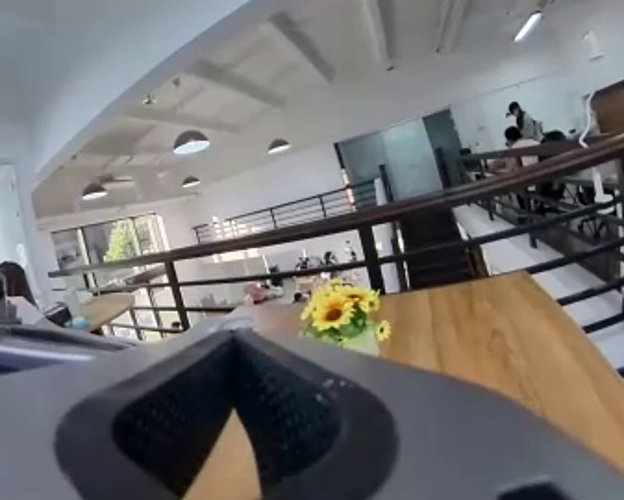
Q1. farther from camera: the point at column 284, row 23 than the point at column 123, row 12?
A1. yes

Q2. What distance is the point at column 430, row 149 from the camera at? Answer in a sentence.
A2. It's roughly 5.98 metres from the lens.

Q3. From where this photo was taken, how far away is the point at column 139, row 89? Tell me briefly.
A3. Close to 1.42 metres.

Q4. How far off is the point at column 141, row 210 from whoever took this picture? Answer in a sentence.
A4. The depth is 5.61 metres.

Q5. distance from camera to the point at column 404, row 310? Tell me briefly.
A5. 0.81 metres.

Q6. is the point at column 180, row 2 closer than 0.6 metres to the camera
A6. no

